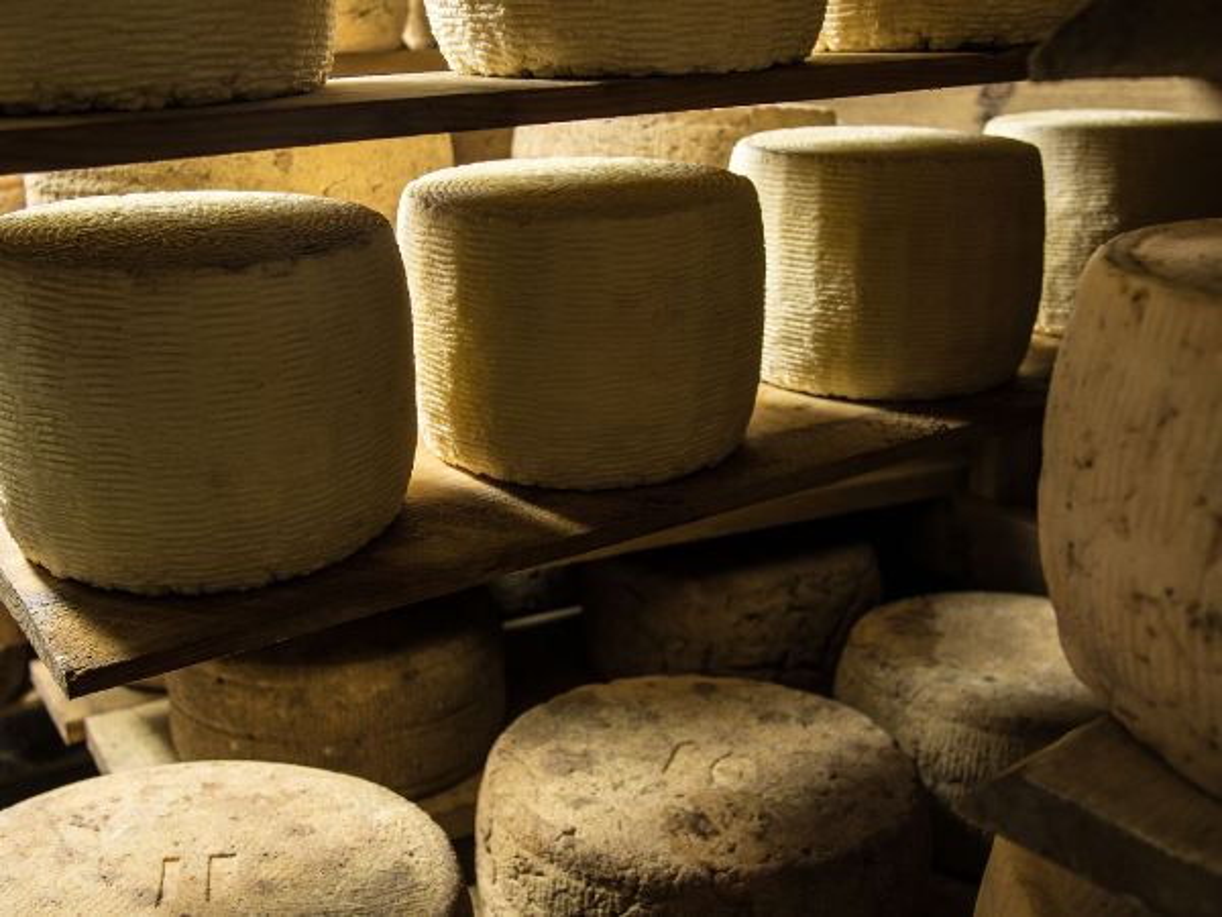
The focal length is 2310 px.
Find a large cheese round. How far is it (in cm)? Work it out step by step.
Location: (583, 318)
Edges: (412, 302), (758, 331)
Size in pixels = √((758 − 412)² + (331 − 302)²) = 347 px
Actual size ≈ 18.5 cm
Depth = focal length × actual size / size in pixels = 2310 × 18.5 / 347 = 123.2 cm
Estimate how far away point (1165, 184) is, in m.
1.473
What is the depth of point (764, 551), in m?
1.596
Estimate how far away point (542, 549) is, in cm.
119.5
